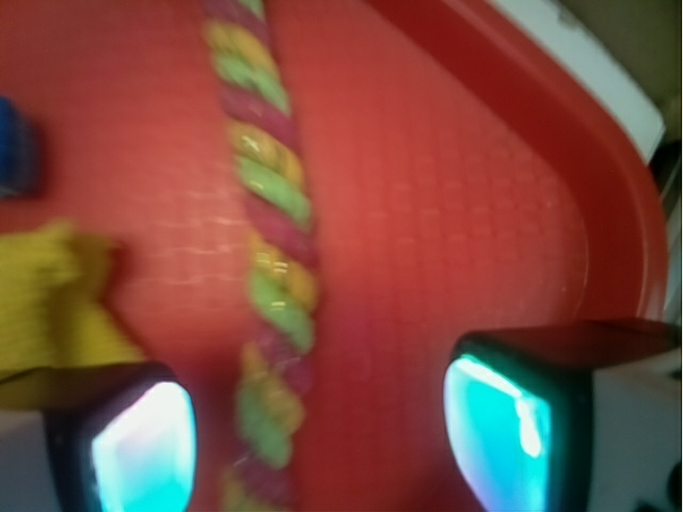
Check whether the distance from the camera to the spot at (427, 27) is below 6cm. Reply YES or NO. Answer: NO
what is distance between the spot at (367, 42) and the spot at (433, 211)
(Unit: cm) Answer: 5.9
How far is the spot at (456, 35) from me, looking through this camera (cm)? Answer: 10.3
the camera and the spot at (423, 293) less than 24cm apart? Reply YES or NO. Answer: YES
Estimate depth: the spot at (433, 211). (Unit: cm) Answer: 10.9
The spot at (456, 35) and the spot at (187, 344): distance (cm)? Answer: 12.2
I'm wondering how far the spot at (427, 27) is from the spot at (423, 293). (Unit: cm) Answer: 8.3
